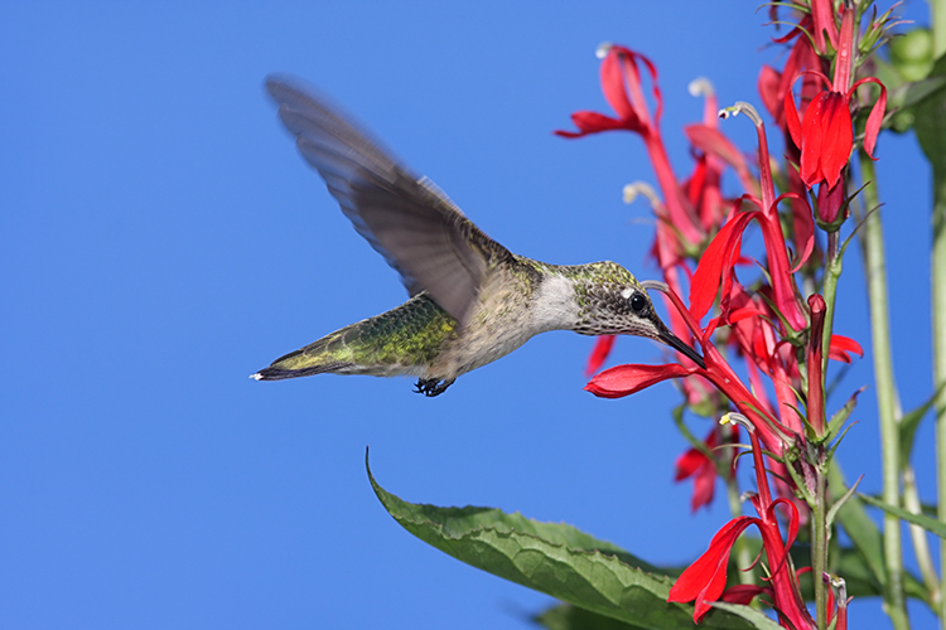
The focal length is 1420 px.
distance from camera to the red tubular flower at 712,372 ... 27 cm
